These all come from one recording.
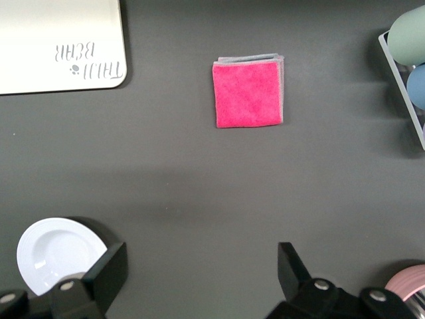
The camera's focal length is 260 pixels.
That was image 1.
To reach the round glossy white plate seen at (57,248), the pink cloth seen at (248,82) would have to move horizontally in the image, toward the left.
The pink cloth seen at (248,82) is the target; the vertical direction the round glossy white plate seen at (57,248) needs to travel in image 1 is up.
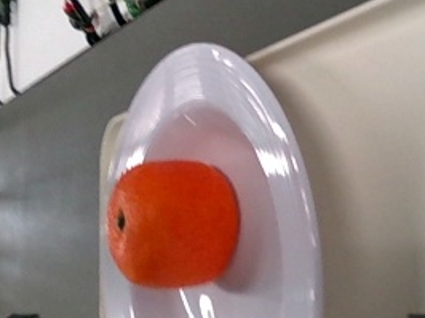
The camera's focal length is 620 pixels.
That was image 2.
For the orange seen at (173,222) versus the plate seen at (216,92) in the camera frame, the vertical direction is down.
